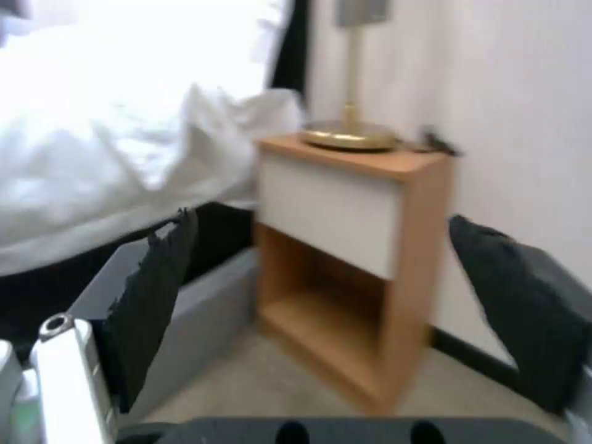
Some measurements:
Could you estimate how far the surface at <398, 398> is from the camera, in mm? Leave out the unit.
716
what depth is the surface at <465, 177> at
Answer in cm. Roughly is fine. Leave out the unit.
76
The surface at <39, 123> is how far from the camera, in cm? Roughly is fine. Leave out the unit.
45
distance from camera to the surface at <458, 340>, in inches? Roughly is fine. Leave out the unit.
32
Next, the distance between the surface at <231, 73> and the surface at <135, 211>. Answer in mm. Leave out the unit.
378
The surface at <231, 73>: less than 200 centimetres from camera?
yes
